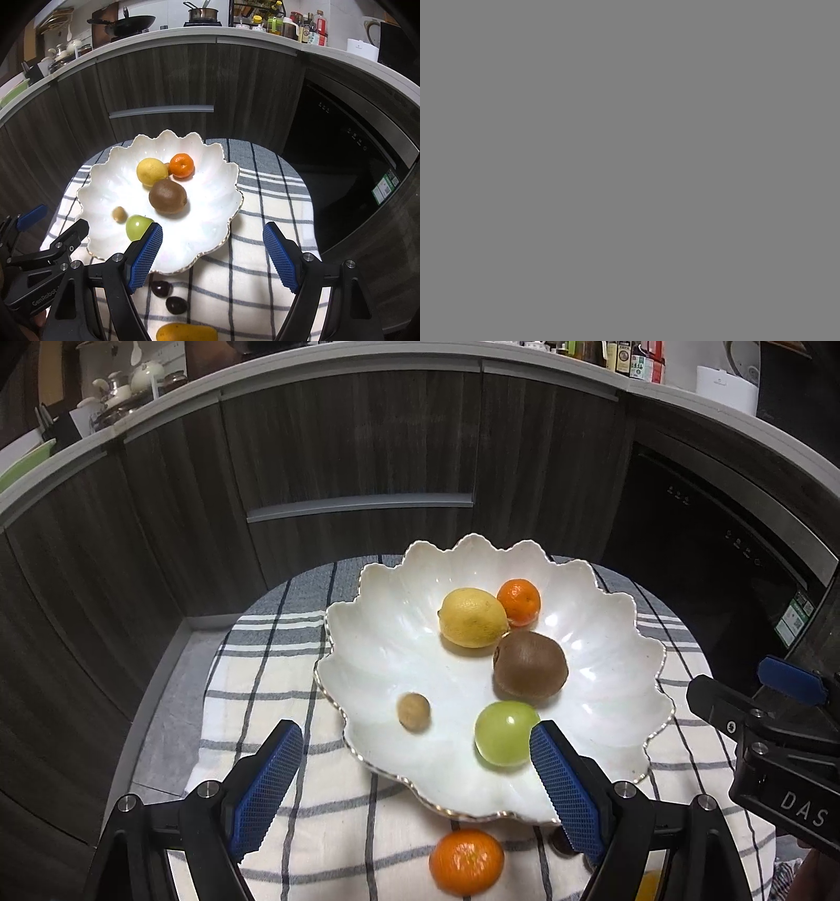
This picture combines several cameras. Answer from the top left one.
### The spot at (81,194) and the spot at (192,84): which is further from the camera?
The spot at (192,84) is the more distant one.

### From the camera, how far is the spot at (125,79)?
Looks like 58.6 cm.

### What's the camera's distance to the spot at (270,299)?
Around 18.0 cm.

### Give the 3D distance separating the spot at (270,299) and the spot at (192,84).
Best guess: 78.5 cm.

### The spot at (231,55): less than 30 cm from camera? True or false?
False.

